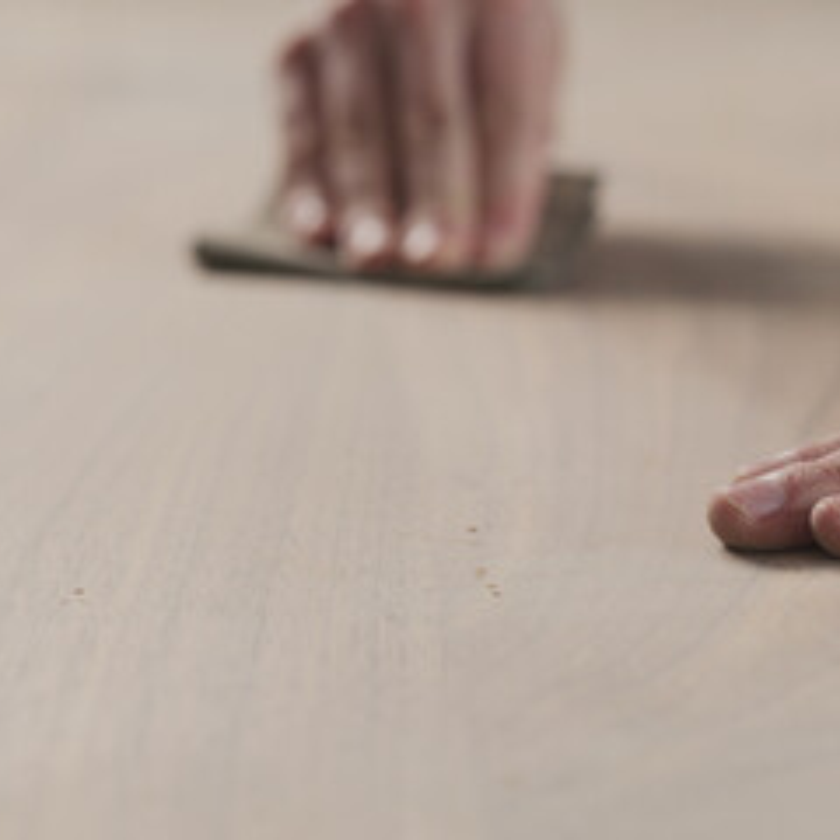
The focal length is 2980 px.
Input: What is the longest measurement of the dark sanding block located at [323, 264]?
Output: In real life, the dark sanding block located at [323, 264] is about 11.0 centimetres long.
